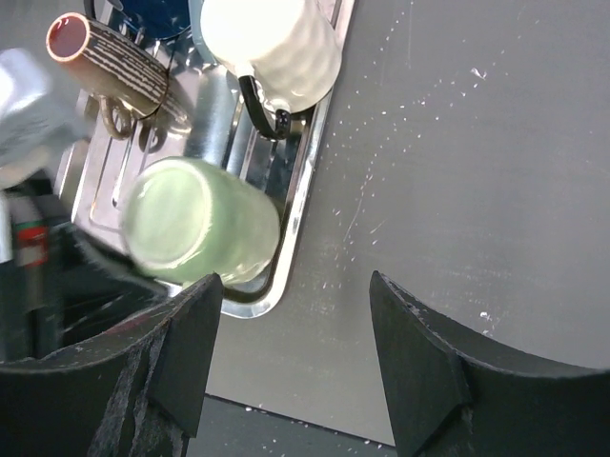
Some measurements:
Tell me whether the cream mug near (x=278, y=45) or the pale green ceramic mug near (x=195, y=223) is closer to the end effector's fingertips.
the pale green ceramic mug
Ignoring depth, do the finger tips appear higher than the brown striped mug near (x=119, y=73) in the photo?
No.
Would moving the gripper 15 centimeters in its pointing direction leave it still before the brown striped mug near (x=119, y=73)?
yes
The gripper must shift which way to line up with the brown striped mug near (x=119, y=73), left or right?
Left.
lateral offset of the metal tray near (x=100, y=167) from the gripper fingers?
Around 20.4 centimeters to the left.
